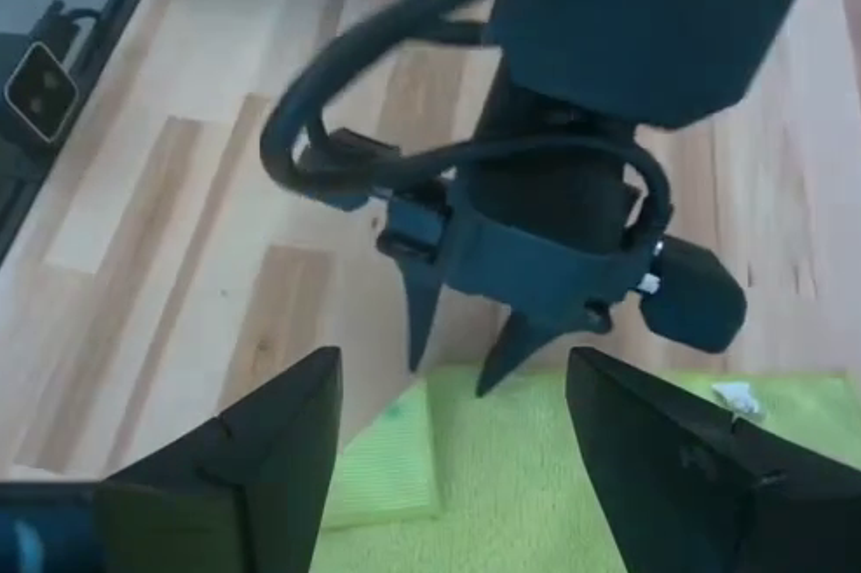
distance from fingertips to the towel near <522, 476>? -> roughly 18.8 centimeters
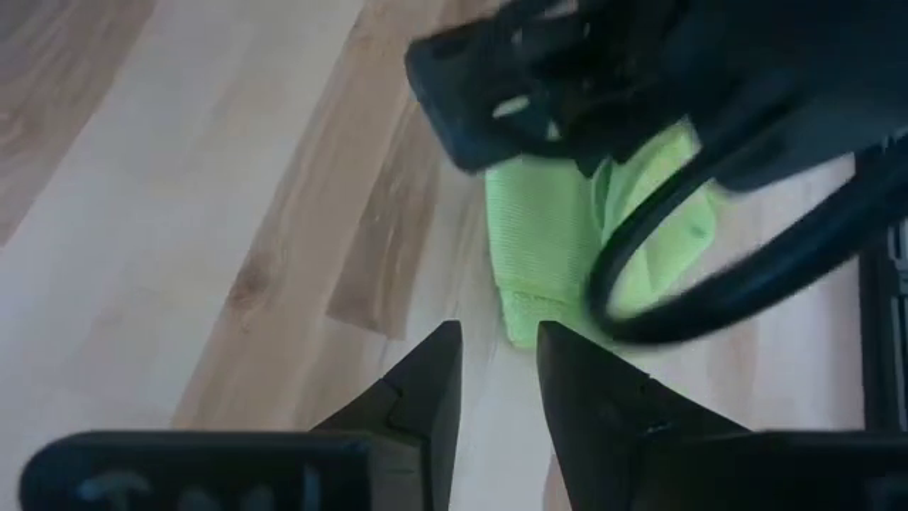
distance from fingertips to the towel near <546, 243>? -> roughly 15.5 centimeters
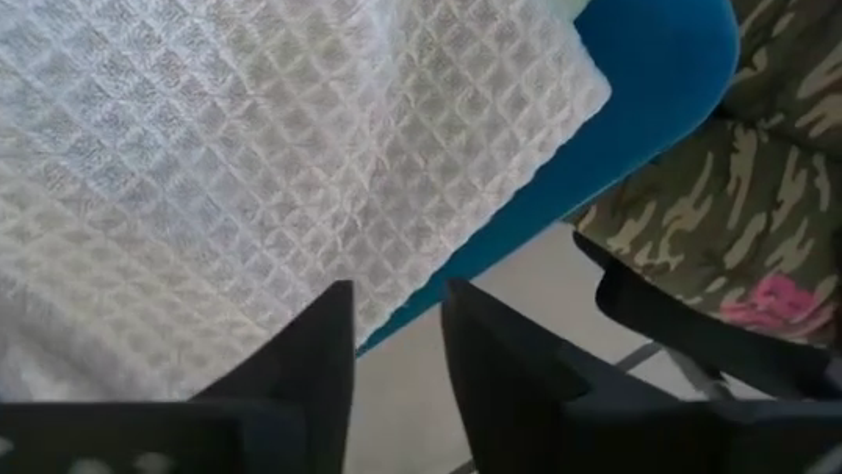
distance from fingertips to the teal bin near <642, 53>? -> roughly 9.4 centimeters
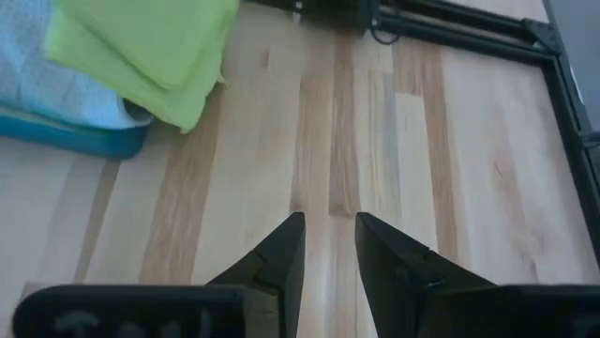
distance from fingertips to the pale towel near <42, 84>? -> roughly 28.4 centimeters
